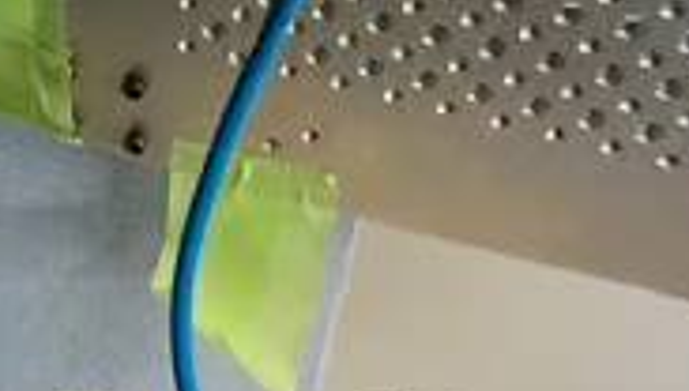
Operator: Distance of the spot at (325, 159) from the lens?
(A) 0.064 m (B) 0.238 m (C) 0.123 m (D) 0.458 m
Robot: (D) 0.458 m
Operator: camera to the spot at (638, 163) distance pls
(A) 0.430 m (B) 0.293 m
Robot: (A) 0.430 m
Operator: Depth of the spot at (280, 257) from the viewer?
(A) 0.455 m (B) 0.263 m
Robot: (A) 0.455 m
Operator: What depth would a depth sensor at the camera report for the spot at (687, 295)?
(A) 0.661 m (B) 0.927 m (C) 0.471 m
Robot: (C) 0.471 m
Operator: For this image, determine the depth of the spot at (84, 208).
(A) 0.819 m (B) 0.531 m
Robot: (B) 0.531 m
